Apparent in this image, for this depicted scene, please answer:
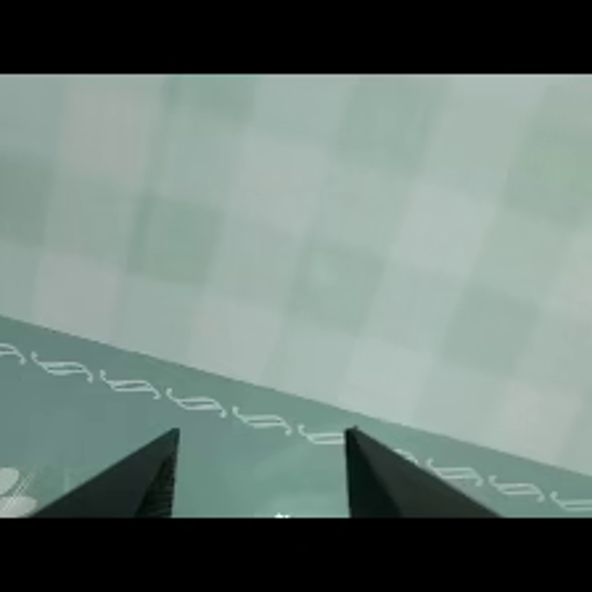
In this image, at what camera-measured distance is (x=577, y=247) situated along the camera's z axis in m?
0.292

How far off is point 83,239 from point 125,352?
0.063 meters

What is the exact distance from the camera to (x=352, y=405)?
1.066 feet

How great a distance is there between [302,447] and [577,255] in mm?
169

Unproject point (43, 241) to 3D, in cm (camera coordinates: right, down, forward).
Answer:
(-10.4, -4.3, 29.7)

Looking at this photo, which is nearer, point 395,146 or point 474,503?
point 474,503

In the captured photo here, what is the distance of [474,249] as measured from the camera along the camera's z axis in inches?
11.54

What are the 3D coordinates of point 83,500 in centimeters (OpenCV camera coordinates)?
(-3.9, 3.9, 13.7)

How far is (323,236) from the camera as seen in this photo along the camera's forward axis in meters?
0.293

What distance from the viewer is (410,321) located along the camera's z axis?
1.008 ft

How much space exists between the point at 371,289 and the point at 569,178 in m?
0.102

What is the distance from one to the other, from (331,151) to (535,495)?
22.2 centimetres

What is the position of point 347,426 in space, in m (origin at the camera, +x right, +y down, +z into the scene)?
(0.049, 0.053, 0.330)

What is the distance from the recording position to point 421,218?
0.288m

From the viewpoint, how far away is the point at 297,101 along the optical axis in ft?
0.891

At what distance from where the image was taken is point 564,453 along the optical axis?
1.090 feet

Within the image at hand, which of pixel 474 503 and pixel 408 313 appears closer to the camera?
pixel 474 503

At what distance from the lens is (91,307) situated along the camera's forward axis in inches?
12.17

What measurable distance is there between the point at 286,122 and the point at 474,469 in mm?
212

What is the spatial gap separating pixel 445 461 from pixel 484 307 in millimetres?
91
